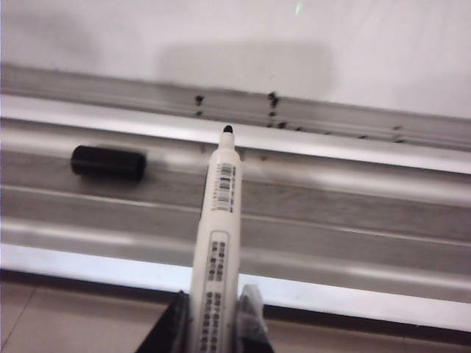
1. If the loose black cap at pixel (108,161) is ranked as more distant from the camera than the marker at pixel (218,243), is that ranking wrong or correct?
Correct.
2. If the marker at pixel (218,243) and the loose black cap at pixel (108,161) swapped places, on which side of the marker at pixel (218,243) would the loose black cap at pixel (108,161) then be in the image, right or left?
Right.
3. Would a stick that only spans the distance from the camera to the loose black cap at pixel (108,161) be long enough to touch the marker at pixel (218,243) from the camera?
Yes.
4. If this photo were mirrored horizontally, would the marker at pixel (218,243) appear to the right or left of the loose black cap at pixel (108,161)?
Left.
